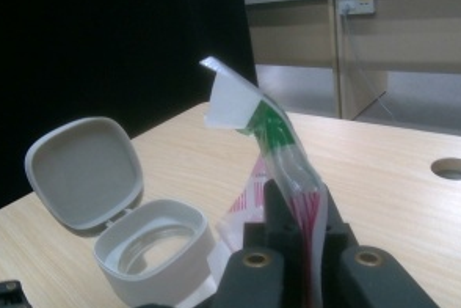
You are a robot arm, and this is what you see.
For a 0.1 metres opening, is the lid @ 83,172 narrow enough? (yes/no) Yes.
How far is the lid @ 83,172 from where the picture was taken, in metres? Around 0.249 metres.
